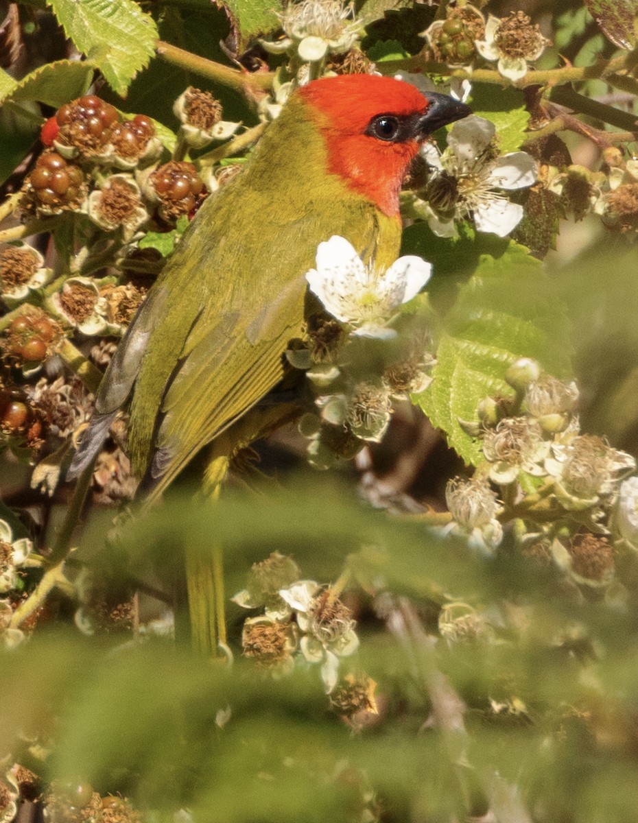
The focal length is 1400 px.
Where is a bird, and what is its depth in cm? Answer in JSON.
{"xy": [258, 275], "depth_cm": 34.2}
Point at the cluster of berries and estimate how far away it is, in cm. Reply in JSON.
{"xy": [106, 149], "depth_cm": 29.8}
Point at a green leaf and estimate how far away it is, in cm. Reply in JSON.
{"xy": [492, 338], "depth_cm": 28.3}
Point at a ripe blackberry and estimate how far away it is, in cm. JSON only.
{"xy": [86, 124], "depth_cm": 29.5}
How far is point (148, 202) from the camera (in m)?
0.302
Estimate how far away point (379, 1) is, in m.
0.325
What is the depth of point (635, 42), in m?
0.306
